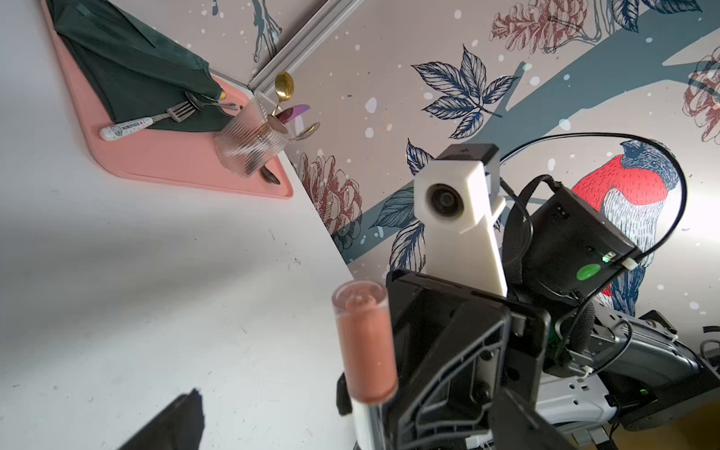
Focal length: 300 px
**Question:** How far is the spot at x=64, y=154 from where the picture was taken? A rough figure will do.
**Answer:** around 304 millimeters

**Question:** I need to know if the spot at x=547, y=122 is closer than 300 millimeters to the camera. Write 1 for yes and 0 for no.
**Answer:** 0

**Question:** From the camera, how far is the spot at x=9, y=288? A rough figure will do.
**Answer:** around 220 millimeters

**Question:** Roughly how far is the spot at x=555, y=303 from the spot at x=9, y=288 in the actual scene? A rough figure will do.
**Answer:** around 414 millimeters

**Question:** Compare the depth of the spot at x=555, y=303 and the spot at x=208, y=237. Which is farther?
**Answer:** the spot at x=208, y=237

